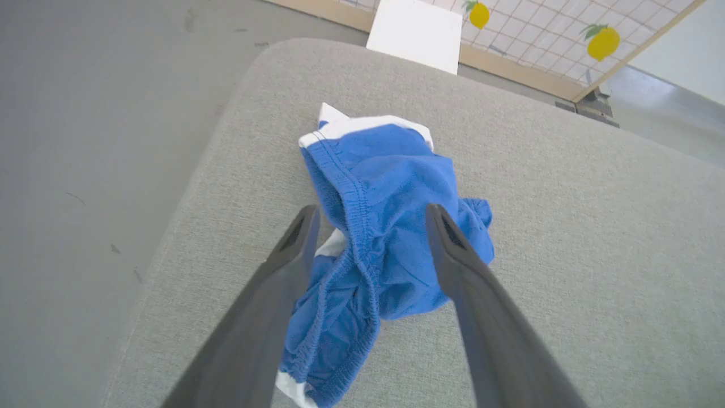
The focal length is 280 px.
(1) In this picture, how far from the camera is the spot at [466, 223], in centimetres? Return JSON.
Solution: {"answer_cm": 20.7}
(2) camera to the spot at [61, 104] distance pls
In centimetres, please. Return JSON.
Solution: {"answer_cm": 62.9}
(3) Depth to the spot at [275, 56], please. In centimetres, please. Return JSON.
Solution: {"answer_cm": 33.4}
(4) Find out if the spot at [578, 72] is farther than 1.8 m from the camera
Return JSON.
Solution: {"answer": false}
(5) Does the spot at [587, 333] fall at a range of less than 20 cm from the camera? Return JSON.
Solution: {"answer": false}
